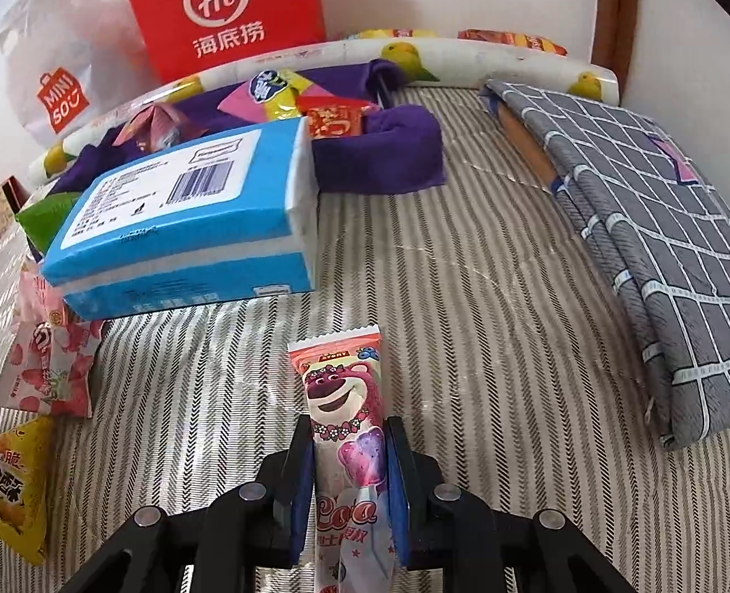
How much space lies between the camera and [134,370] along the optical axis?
0.481ft

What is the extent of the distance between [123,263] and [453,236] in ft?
0.569

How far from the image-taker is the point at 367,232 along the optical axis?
19.3 centimetres

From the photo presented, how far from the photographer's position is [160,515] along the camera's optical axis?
0.057 meters

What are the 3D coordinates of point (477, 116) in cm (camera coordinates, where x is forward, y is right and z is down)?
(29.8, 11.1, -18.0)

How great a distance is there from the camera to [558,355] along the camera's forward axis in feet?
0.456

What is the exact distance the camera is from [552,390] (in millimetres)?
129

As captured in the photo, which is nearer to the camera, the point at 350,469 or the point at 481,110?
the point at 350,469

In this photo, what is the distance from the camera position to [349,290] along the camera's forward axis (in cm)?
16.8

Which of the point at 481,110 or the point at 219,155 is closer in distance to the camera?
the point at 219,155

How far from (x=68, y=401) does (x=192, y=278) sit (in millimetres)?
97

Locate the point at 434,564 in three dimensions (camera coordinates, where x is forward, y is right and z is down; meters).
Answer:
(0.060, 0.017, 0.060)

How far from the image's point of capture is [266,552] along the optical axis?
59mm

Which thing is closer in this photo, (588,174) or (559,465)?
(559,465)

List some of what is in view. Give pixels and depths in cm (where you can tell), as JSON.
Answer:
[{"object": "blue tissue pack", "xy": [186, 220], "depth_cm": 12.6}, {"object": "long pink lollipop packet", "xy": [348, 450], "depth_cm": 10.0}, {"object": "grey folded cloth", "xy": [669, 271]}, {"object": "striped bed", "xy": [483, 304], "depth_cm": 15.9}]

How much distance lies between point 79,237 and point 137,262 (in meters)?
0.044

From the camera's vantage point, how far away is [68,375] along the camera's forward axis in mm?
127

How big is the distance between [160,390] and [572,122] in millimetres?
338
